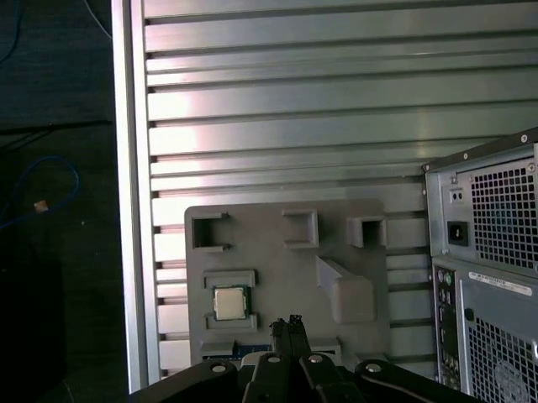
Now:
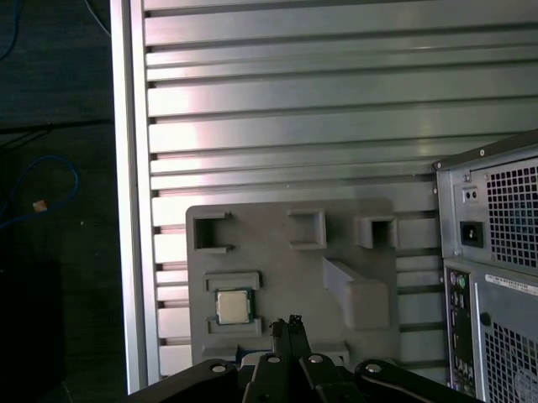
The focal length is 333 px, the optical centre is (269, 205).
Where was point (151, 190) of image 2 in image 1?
[151, 191]
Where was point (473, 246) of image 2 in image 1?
[459, 245]
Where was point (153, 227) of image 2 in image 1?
[153, 226]
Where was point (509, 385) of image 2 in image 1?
[490, 376]
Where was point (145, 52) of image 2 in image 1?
[146, 58]
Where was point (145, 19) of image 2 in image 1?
[145, 27]
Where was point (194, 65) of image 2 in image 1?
[194, 70]
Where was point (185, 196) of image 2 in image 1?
[184, 196]
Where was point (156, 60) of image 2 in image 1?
[156, 66]
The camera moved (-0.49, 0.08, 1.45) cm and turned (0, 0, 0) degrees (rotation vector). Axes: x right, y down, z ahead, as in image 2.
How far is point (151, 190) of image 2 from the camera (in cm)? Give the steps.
Same point in image 1: (151, 191)
Lens distortion: small
Without the rotation = (151, 191) rotated by (0, 0, 0) degrees = (151, 191)
Disparity in y = 191 - 190 = 1 px, too small to triangulate
Depth by eye ~ 36.3 cm
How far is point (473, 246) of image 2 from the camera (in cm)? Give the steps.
Same point in image 1: (459, 245)
Lens distortion: small
Without the rotation = (459, 245) rotated by (0, 0, 0) degrees = (459, 245)
Disparity in x = 459 - 473 = -14 px
Pixels from centre = 459 - 269 = 190 px
Depth = (focal length * move right - pixels from centre * move ahead) / disparity = (333 * (-0.49) - 190 * 1.45) / (-14) = (-163.17 - 275.5) / (-14) = -438.67 / (-14) = 31.3 cm
